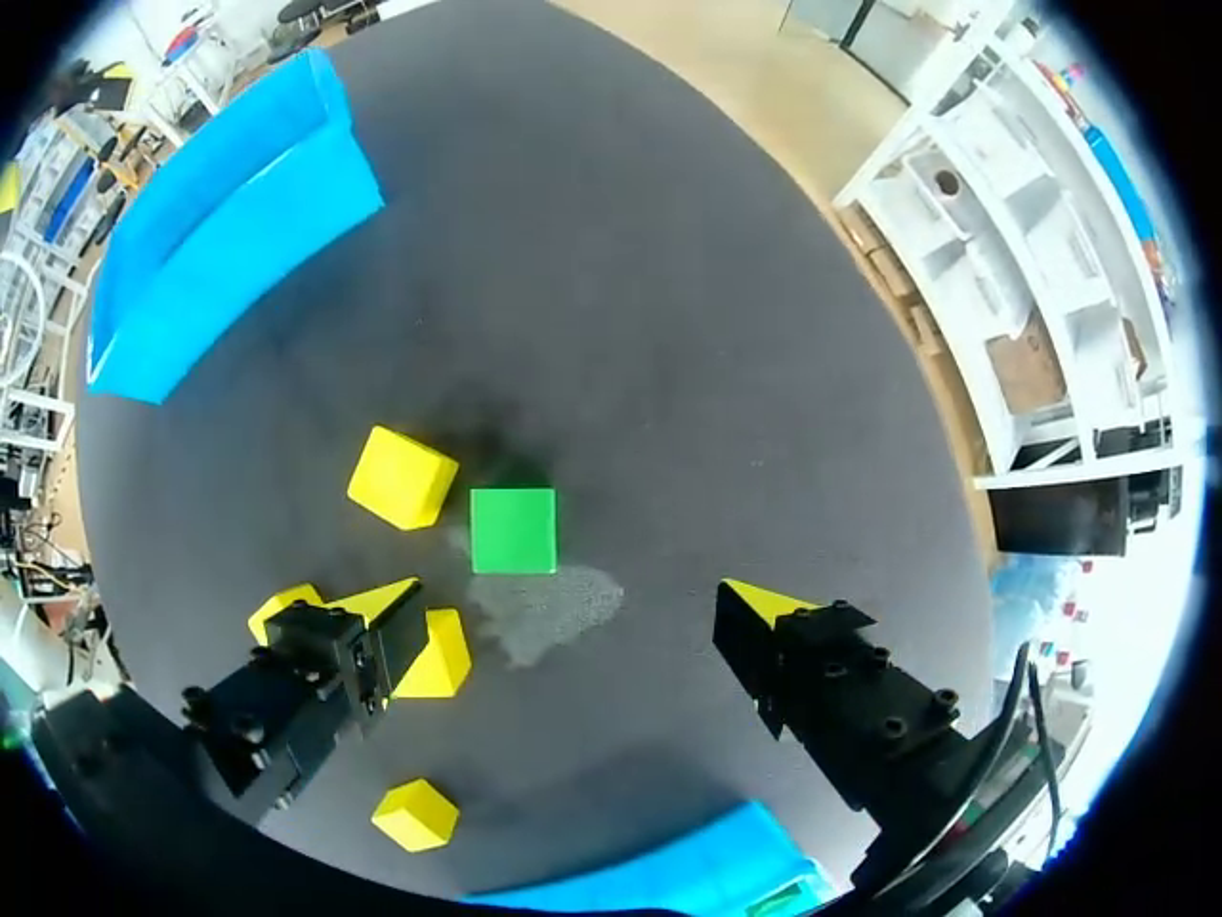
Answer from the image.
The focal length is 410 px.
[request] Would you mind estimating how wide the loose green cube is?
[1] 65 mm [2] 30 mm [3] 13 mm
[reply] [2]
